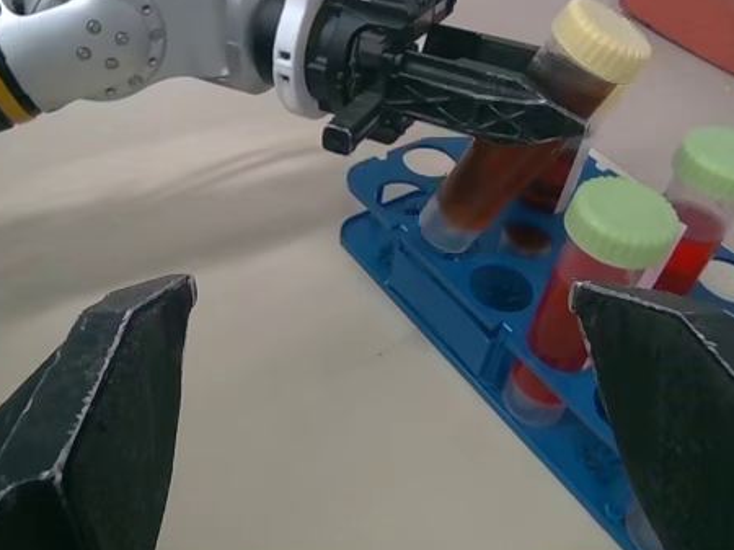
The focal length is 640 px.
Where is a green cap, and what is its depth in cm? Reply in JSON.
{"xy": [620, 219], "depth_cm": 20.2}
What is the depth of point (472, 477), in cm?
26.3
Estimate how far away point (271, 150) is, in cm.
39.9
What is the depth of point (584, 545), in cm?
24.7
